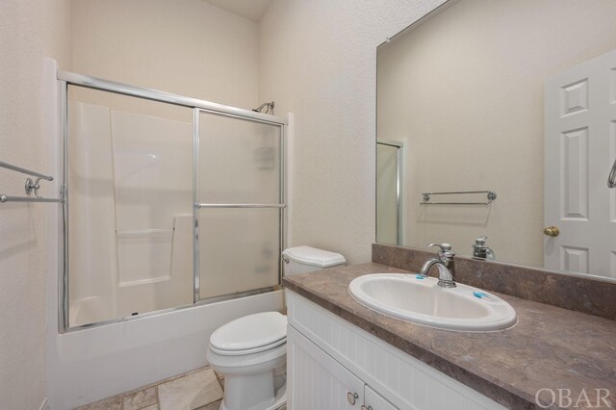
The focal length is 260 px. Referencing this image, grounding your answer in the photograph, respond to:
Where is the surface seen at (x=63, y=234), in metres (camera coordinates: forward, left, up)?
(1.34, 1.28, -0.15)

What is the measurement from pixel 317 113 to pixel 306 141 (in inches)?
8.8

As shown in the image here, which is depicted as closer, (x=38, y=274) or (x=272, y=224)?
(x=38, y=274)

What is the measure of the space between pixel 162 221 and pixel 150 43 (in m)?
1.52

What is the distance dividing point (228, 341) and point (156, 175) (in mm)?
1490

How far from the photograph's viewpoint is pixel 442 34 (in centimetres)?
108

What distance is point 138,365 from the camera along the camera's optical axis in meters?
1.54

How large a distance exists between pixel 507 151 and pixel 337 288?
76 cm

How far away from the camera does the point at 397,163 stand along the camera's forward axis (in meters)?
1.27

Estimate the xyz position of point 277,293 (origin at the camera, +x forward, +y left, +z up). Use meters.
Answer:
(2.09, 0.25, -0.72)

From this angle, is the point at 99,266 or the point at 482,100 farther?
the point at 99,266

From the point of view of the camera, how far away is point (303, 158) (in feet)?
6.36

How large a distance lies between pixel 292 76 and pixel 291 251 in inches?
55.1

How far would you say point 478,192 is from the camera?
96cm

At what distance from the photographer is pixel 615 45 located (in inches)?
26.5

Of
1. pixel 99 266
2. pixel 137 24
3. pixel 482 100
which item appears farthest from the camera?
pixel 137 24

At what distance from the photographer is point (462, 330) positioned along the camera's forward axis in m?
0.60

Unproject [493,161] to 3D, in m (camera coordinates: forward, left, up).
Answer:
(0.92, -0.66, 0.16)

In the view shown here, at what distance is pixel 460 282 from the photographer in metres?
0.97

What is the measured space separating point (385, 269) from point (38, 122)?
5.89 ft

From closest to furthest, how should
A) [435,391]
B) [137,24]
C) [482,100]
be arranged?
[435,391] → [482,100] → [137,24]

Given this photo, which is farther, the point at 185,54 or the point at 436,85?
the point at 185,54

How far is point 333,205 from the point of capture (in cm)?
163
